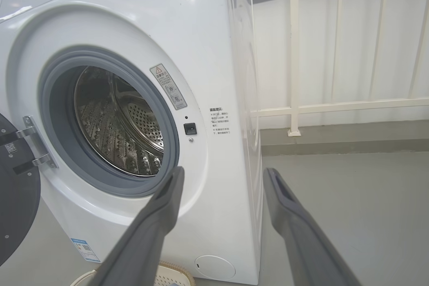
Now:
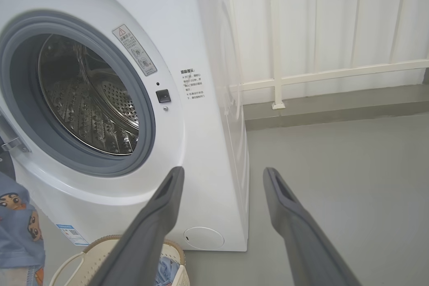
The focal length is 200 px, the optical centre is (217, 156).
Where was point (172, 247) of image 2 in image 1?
[183, 274]
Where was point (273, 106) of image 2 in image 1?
[289, 133]
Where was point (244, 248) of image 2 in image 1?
[255, 281]
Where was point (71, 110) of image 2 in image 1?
[97, 128]
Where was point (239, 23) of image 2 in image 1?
[260, 53]
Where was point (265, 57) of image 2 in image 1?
[283, 86]
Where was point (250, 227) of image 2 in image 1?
[262, 258]
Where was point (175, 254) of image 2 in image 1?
[185, 282]
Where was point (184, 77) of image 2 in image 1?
[212, 114]
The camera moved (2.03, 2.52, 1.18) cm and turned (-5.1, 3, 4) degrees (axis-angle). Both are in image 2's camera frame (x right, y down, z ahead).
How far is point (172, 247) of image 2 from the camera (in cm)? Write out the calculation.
In image 1: (183, 274)
Lens distortion: small
Without the rotation = (183, 274) rotated by (5.1, -3, -4) degrees = (181, 254)
Parallax in x = 181 - 172 = 9 px, too small to triangulate
Depth ≈ 47.0 cm
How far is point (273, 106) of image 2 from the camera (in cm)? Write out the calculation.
In image 1: (289, 133)
Lens distortion: small
Without the rotation = (289, 133) rotated by (5.1, -3, -4) degrees = (276, 111)
Parallax in y = 111 - 106 = 5 px, too small to triangulate
Depth ≈ 120.6 cm
